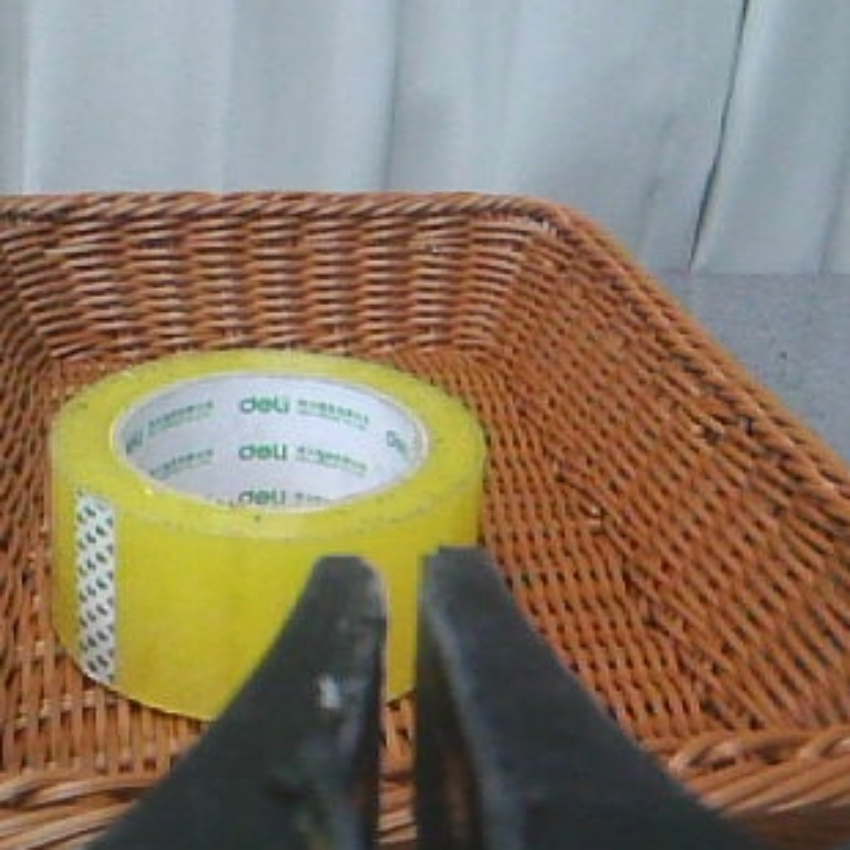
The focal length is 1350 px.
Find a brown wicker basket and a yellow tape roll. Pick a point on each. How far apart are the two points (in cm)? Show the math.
Brown wicker basket: at (752, 610), depth ≈ 34.1 cm
Yellow tape roll: at (209, 467), depth ≈ 37.3 cm
Difference in the image plane ≈ 14.5 cm
Depth difference = 37.3 − 34.1 = 3.2 cm
Straight-line distance = √(difference in the image plane² + depth difference²) = √(14.5² + 3.2²) = 14.8 cm
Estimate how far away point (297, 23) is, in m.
0.608
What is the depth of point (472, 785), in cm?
7.8
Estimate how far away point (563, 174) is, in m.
0.649
